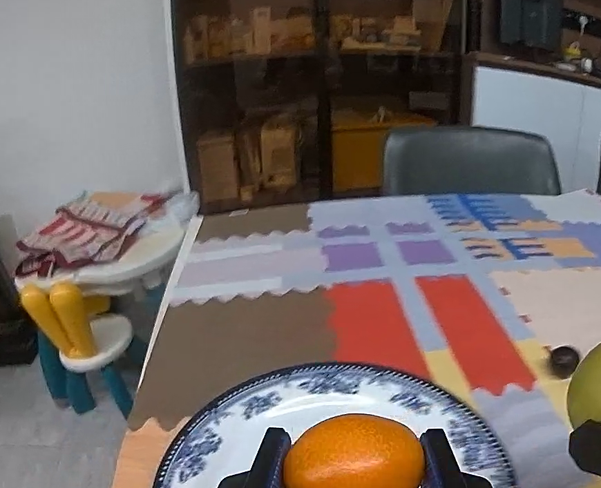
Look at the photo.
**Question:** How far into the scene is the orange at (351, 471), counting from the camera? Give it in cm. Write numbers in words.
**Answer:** eight centimetres

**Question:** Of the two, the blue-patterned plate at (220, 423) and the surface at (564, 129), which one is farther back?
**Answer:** the surface at (564, 129)

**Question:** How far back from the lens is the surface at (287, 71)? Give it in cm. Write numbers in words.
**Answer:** one hundred twenty-five centimetres

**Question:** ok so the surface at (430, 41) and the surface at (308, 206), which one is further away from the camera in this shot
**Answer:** the surface at (430, 41)

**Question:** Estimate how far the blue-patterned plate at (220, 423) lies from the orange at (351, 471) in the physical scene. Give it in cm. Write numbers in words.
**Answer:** twenty-one centimetres

